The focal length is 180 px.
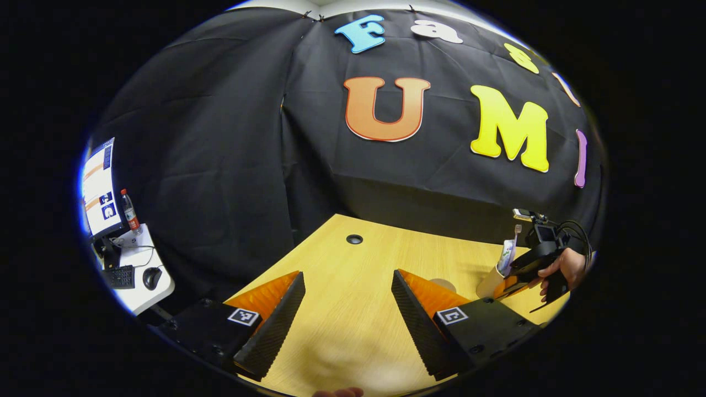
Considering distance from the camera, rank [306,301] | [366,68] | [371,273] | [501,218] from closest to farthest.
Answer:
1. [306,301]
2. [371,273]
3. [501,218]
4. [366,68]

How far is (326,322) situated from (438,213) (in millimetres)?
517

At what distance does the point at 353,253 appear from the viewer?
17.80 inches

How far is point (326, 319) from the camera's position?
0.245 metres

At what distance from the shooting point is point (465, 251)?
0.457m

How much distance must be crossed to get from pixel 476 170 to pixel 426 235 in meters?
0.311

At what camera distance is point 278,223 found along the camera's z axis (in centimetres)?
75.4

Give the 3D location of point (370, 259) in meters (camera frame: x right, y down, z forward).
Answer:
(0.050, 0.168, 0.432)

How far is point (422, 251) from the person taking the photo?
0.467 m

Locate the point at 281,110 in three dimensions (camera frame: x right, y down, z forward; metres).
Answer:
(-0.300, -0.442, 0.615)

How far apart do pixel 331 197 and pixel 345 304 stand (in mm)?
508

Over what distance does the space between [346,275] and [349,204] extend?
37.3 centimetres

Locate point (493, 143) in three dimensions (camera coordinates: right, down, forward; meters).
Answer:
(0.488, -0.228, 0.429)

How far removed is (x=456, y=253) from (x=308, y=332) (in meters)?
0.460

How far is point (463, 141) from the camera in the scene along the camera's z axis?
18.95 inches

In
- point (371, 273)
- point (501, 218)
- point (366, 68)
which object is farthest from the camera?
point (366, 68)

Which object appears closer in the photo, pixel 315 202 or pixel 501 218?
pixel 501 218

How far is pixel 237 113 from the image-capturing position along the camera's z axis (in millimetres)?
507

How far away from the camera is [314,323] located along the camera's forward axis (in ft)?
0.766

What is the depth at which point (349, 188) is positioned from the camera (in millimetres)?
662

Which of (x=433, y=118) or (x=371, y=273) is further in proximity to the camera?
(x=433, y=118)

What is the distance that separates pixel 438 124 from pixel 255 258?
3.315 feet

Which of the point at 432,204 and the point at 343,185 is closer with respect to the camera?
the point at 432,204
